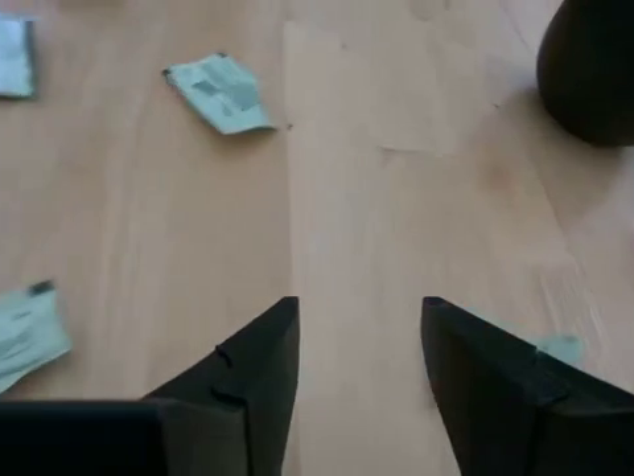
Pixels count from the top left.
### Depth reading at the dark green cup seen at 633,66? Tell me briefly.
Maybe 21.4 cm.

### Determine whether the spot at pixel 33,251 is positioned at a distance of less than 26 cm from the camera.
Yes

### Which lies at the greater depth: the spot at pixel 441,327 or the spot at pixel 163,154? Answer in a sentence.
My answer is the spot at pixel 163,154.

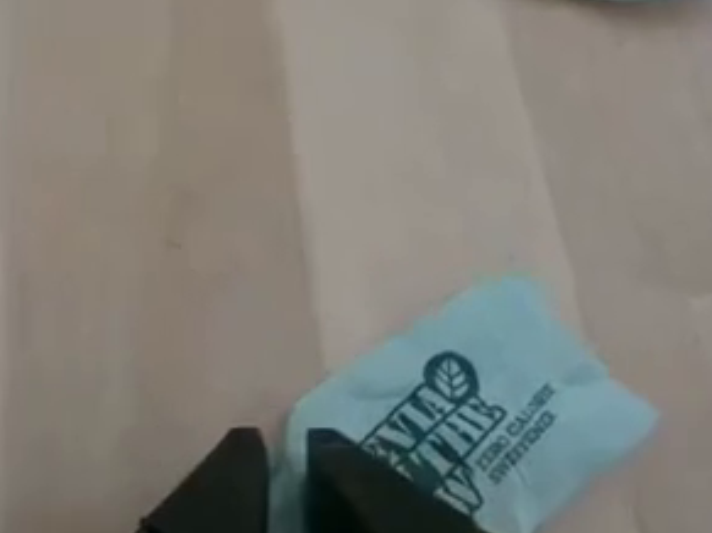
### Depth reading at the spot at pixel 524,152? Tell me briefly.
Maybe 15.5 cm.

### Determine whether the pale green packet seen at 463,441 is positioned at a distance of less than 20 cm from the camera.
Yes

### Which lies at the greater depth: the spot at pixel 424,341 or the spot at pixel 99,504? Answer in a sentence.
My answer is the spot at pixel 424,341.

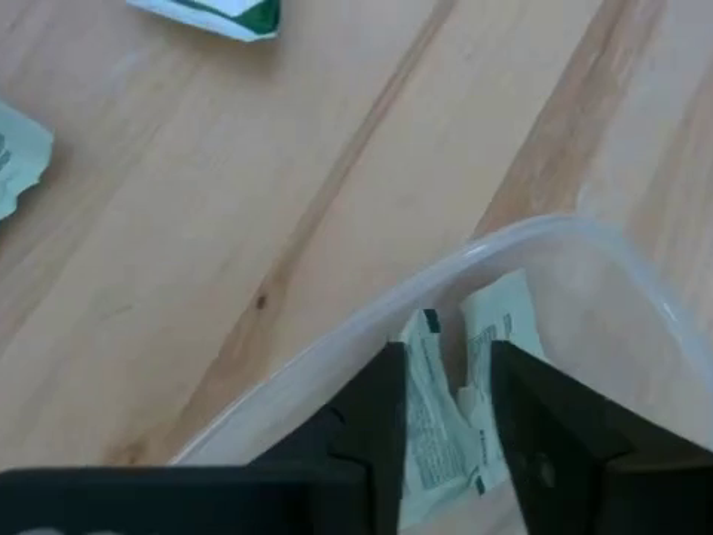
### Depth reading at the spot at pixel 176,78? Tell me briefly.
Maybe 14.4 cm.

### Determine whether the spot at pixel 382,85 is positioned at a distance of less than 30 cm from the camera.
Yes

### Which lies at the greater depth: the spot at pixel 646,355 or the spot at pixel 80,330? Answer in a sentence.
My answer is the spot at pixel 646,355.

